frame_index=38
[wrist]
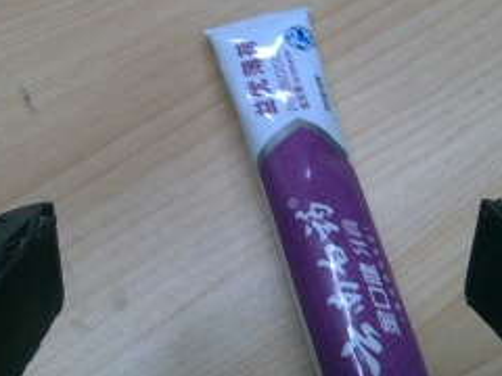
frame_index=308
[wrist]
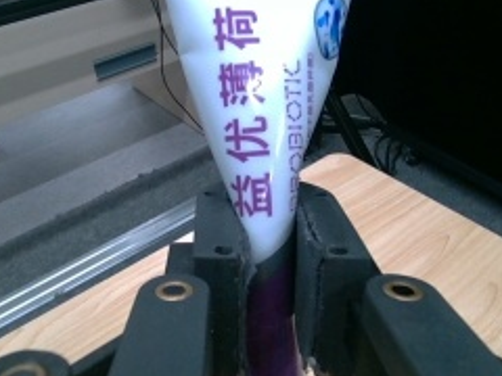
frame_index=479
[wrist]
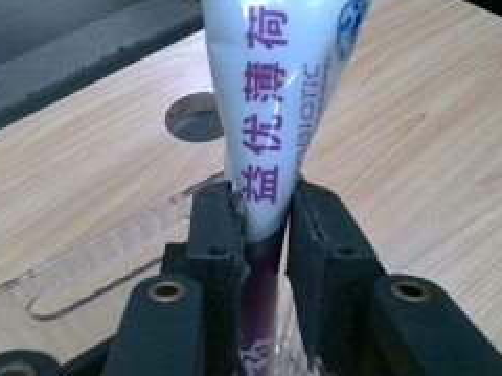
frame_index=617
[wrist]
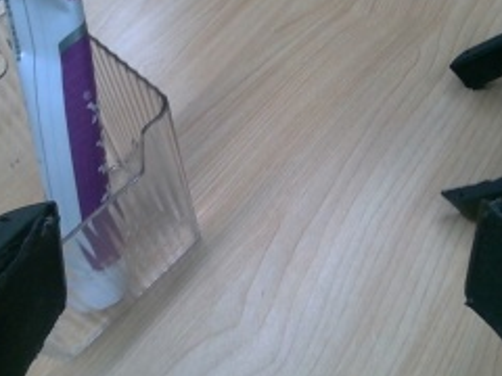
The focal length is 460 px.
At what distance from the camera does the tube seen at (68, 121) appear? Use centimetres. 18.1
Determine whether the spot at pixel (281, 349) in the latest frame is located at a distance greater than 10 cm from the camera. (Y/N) Y
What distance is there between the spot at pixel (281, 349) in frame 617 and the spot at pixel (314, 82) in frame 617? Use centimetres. 17.5
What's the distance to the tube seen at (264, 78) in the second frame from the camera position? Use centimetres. 8.1
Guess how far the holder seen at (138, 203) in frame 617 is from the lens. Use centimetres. 18.1
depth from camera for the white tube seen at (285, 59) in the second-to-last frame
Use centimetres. 8.0
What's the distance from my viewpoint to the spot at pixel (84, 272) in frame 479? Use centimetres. 12.0
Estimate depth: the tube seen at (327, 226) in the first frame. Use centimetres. 14.5
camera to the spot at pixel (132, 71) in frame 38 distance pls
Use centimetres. 19.8
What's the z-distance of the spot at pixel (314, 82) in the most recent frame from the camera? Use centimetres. 30.7
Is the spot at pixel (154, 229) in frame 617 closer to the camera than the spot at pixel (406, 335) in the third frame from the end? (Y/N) N
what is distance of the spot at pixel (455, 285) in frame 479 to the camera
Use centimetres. 23.2
